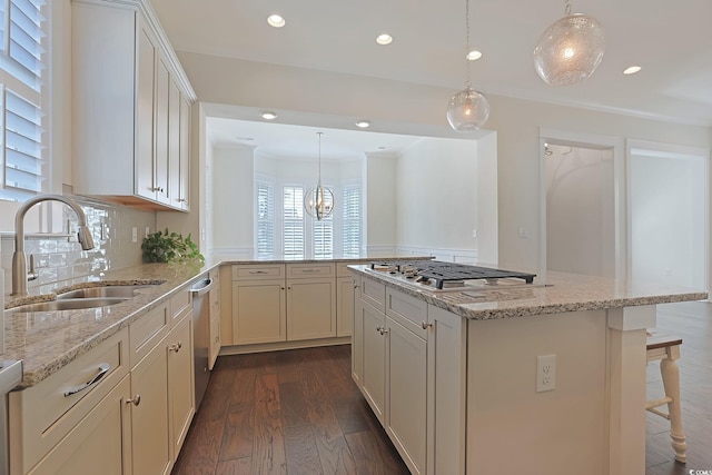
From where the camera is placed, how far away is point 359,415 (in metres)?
2.06

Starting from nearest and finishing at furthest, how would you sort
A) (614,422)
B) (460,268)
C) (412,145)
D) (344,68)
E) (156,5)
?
(614,422) < (460,268) < (156,5) < (344,68) < (412,145)

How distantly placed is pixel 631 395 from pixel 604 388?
0.09m

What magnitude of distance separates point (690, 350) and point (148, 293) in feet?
14.4

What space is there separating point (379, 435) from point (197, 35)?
3.29 meters

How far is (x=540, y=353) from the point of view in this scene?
1.20m

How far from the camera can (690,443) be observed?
5.65ft

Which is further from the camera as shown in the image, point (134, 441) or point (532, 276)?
point (532, 276)

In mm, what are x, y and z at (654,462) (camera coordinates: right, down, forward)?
(1474, 1109, 1600)

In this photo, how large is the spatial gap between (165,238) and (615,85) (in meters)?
4.98

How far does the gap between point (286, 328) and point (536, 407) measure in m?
2.42

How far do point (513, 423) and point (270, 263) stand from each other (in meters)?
2.45

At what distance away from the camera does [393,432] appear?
1642mm

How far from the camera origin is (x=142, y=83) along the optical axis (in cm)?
181

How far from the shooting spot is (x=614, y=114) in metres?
4.28

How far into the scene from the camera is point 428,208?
558 centimetres

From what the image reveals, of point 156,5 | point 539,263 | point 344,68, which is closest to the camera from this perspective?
point 156,5

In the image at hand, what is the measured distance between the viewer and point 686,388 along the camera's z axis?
2.29 metres

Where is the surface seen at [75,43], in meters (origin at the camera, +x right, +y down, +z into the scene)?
(-1.46, -1.00, 1.68)

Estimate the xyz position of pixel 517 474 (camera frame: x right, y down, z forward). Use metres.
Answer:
(0.59, 0.87, 1.19)

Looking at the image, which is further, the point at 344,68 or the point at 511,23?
the point at 344,68

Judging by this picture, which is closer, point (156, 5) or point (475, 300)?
point (475, 300)

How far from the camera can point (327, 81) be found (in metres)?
3.22
